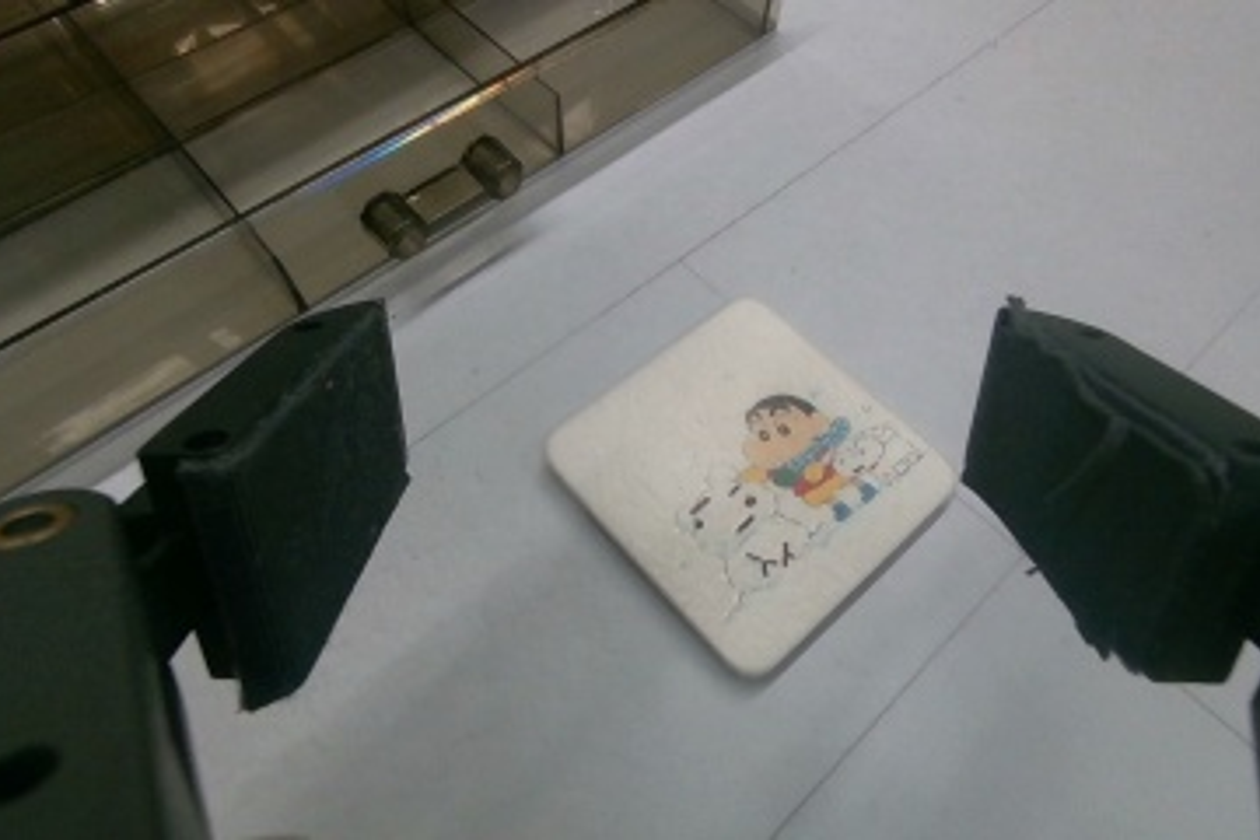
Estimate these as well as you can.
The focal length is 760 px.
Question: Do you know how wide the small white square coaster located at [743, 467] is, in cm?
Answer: About 5.7cm.

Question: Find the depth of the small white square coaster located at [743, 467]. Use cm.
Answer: About 14.2cm.

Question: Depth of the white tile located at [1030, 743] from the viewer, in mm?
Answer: About 122mm.

